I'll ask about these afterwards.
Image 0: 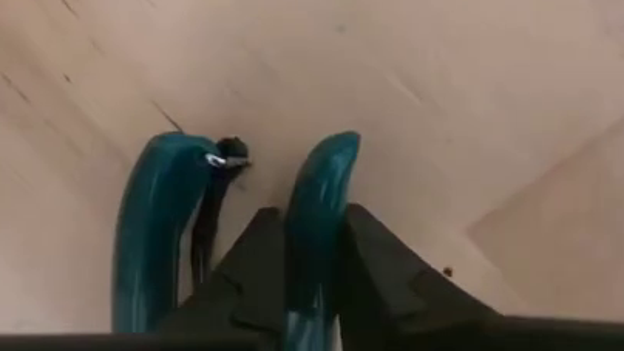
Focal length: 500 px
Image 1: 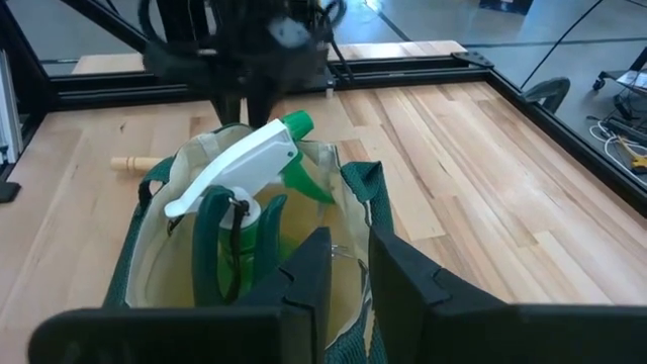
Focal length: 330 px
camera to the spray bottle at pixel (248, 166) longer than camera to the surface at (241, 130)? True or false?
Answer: false
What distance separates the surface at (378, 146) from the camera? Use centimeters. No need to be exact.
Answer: approximately 45 cm
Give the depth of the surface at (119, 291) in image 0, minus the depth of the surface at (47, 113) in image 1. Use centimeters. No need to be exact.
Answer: -35 cm
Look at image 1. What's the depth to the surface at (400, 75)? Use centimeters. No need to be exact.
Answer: approximately 56 cm
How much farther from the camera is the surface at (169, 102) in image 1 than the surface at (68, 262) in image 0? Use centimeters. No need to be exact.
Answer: 37 cm
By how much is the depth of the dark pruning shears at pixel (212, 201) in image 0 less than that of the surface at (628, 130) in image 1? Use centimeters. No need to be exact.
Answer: 178 cm
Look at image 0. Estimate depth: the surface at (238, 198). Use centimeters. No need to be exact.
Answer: approximately 11 cm
